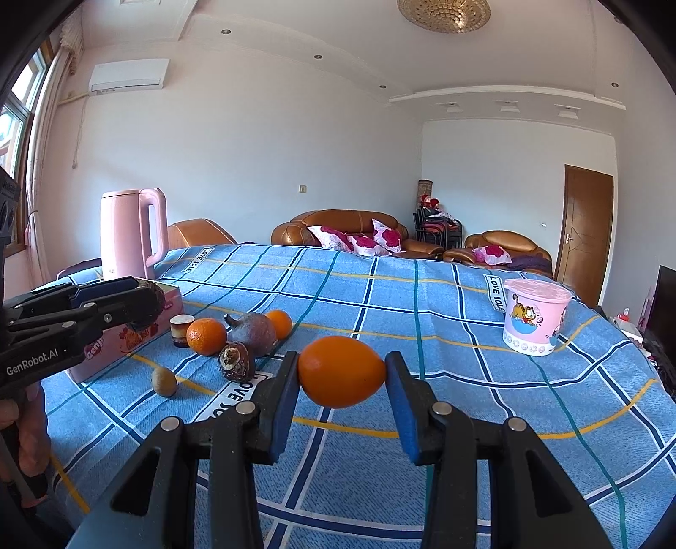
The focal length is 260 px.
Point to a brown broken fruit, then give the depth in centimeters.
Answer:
(236,362), 20.7 centimeters

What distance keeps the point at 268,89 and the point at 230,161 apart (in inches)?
38.17

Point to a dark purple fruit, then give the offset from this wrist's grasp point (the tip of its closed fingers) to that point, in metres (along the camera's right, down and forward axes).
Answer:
(251, 331), offset (-0.088, 0.002, 0.109)

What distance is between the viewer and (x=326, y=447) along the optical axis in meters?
0.155

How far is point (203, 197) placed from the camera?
2.095 m

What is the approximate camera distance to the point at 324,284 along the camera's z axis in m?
0.439

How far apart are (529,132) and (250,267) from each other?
4509mm

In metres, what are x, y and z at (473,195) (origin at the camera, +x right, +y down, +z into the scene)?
(2.157, -1.552, 3.618)

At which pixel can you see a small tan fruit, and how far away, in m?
[164,381], 0.174 m

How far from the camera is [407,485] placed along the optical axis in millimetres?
120

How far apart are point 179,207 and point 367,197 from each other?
8.111 ft

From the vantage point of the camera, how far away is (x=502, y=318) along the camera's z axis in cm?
35.8

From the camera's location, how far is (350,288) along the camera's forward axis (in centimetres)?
43.3

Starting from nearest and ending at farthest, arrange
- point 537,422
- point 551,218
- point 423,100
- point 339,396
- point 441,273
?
point 339,396 → point 537,422 → point 441,273 → point 551,218 → point 423,100

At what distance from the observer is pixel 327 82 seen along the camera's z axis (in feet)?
8.293

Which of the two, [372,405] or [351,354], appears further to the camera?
[372,405]

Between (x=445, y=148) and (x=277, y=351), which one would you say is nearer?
(x=277, y=351)

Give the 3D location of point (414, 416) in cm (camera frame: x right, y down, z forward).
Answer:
(2.3, 3.9, 7.2)

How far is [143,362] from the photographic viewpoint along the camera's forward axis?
0.213 meters

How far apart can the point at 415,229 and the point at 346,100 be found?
7.441 ft
